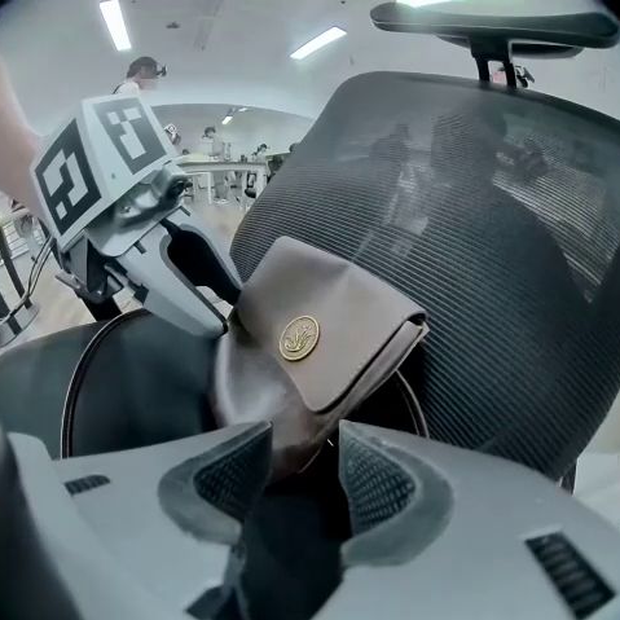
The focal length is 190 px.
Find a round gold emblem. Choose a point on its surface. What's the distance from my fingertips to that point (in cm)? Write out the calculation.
Where the fingertips would meet: pixel (293, 420), depth: about 10.7 cm
Round gold emblem: pixel (299, 339), depth: about 14.7 cm
Ahead = object depth - fingertip depth = 14.7 - 10.7 = 4.0 cm
Right of the fingertips: about 0.2 cm
Down from the fingertips: about -4.4 cm
Straight-line distance = sqrt(ahead^2 + right^2 + down^2) = sqrt(4.0^2 + 0.2^2 + (-4.4)^2) = 5.9 cm
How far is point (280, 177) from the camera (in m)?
0.243
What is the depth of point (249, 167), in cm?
144.3
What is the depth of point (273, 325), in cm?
16.6
